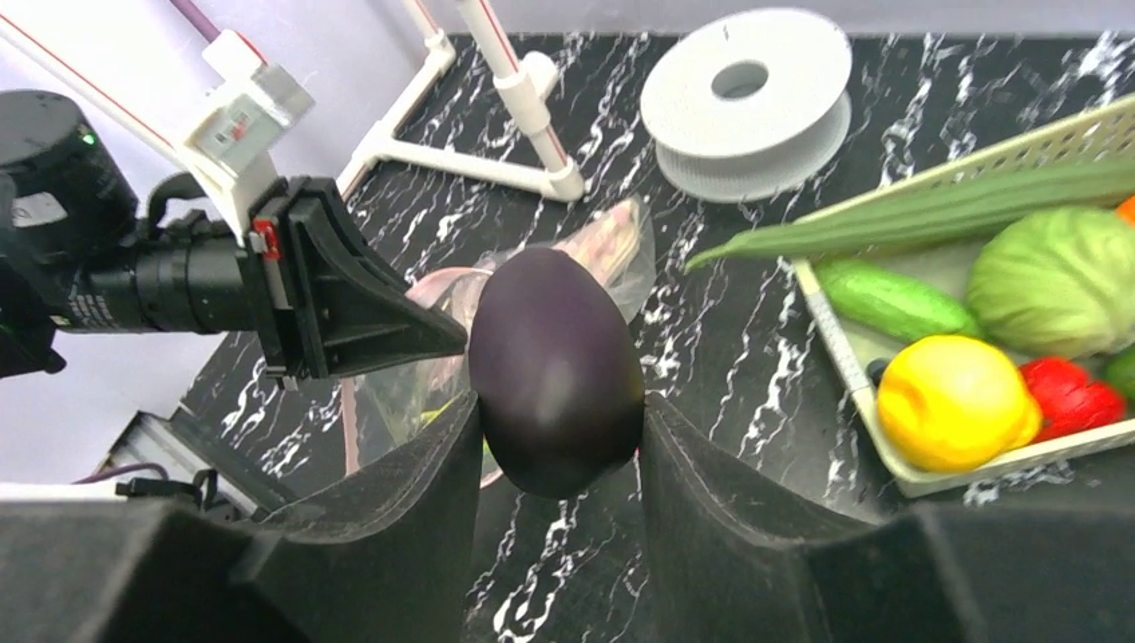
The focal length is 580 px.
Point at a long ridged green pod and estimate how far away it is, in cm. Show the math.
Pixel: (958, 210)
Edge pixels: (905, 193), (916, 244)
Size in pixels = sqrt((916 - 905)**2 + (244 - 193)**2) = 52 px
Physical size ~ 3.8 cm
Depth = focal length * physical size / size in pixels = 580 * 3.8 / 52 = 42.4 cm
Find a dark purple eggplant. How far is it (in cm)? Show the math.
Pixel: (553, 358)
Edge pixels: (477, 392), (635, 350)
Size in pixels = sqrt((635 - 477)**2 + (392 - 350)**2) = 163 px
Physical size ~ 3.8 cm
Depth = focal length * physical size / size in pixels = 580 * 3.8 / 163 = 13.5 cm
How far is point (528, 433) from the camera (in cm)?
12.3
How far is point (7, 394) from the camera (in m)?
0.66
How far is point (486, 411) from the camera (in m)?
0.13
